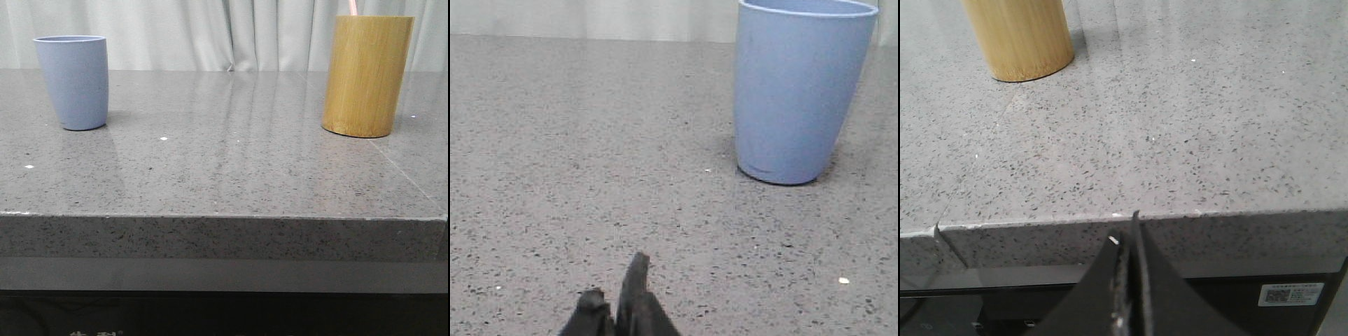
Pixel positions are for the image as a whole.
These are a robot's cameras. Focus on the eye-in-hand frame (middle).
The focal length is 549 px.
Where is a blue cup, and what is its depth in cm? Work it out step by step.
Location: (804, 87)
Edges: (734, 85), (854, 94)
Size in pixels = sqrt((854 - 734)^2 + (94 - 85)^2) = 120 px
Physical size ≈ 7.0 cm
Distance = focal length * physical size / size in pixels = 549 * 7.0 / 120 = 32.0 cm
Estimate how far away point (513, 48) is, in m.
0.69
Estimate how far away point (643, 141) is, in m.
0.42
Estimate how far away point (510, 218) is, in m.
0.31
